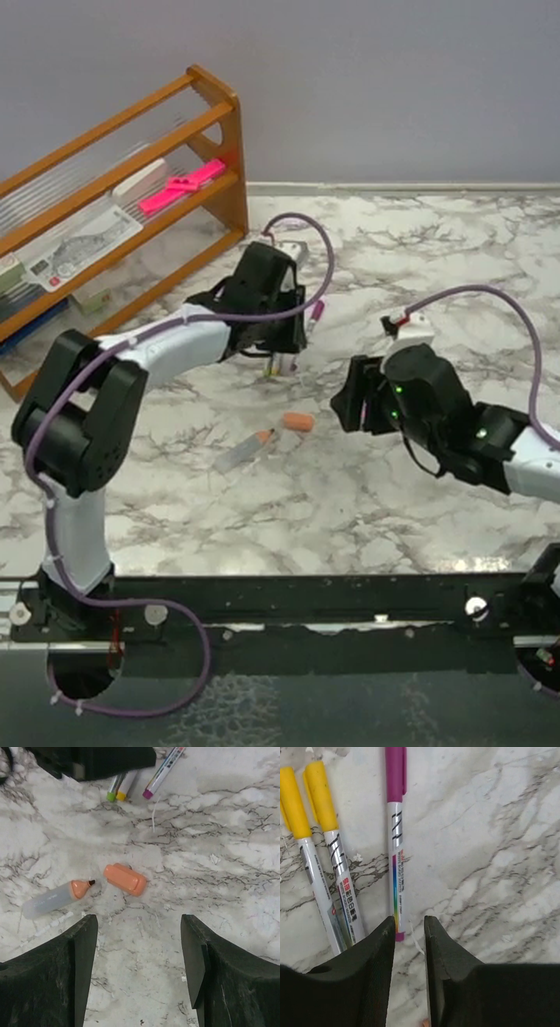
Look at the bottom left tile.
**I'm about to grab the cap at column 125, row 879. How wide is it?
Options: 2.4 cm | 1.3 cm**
2.4 cm

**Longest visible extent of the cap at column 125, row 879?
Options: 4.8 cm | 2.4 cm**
4.8 cm

